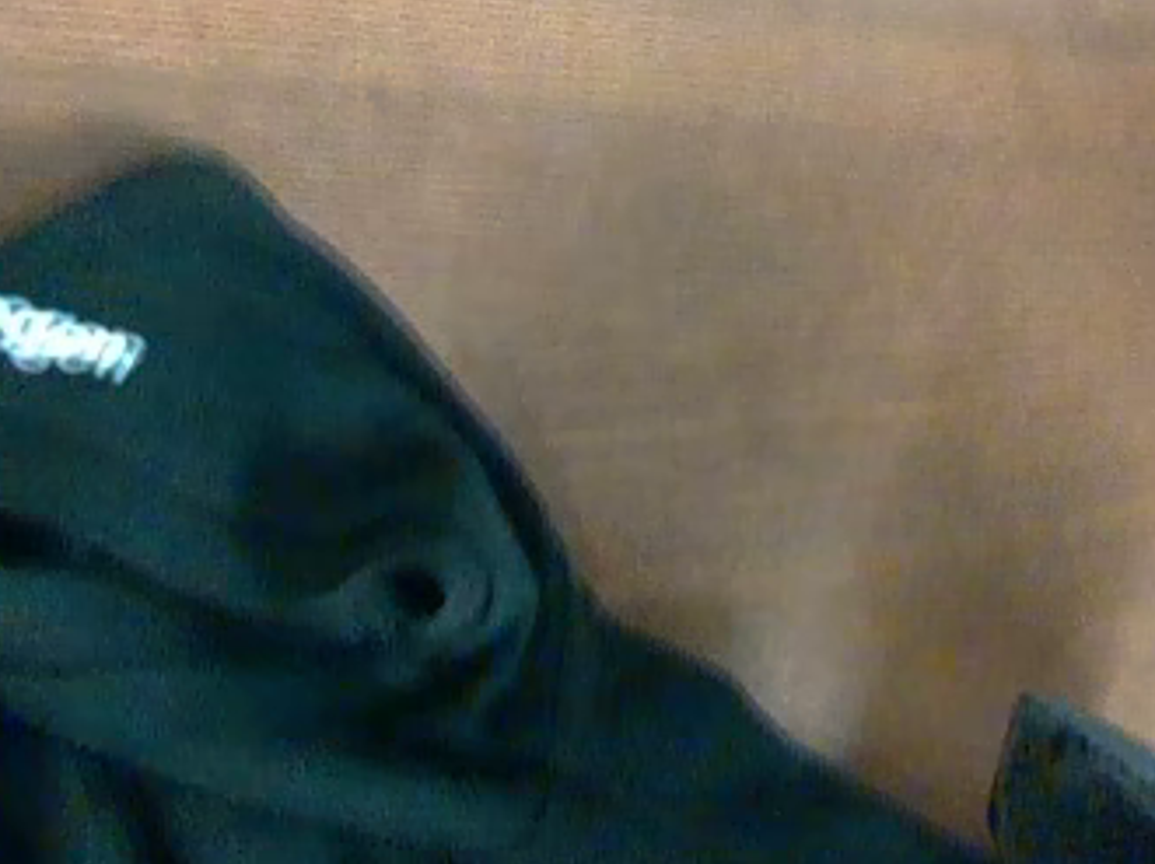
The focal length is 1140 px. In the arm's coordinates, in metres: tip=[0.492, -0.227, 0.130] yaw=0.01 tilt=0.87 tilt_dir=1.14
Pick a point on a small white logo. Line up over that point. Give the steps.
Small white logo: at (22, 337)
Spot straight below the gripper: (138, 740)
Offset right in the image ≈ -0.026 m
Offset up in the image ≈ 0.068 m
Image right, in the arm's axes = (cos(yaw), sin(yaw)) = (cos(0.01), sin(0.01)) = (1.000, 0.010)
Image up, in the arm's axes = (-sin(yaw), cos(yaw)) = (-0.010, 1.000)
Move = offset right · image right + offset up · image up = -0.026 · (1.000, 0.010) + 0.068 · (-0.010, 1.000) = (-0.027, 0.068) m
New position = tip + move = (0.492, -0.227) + (-0.027, 0.068) = (0.465, -0.159) m
Length of the move = √((-0.027)² + 0.068²) = 0.073 m
Already lined up (within 0.02 m)? 0.073 ≥ 0.02, so no
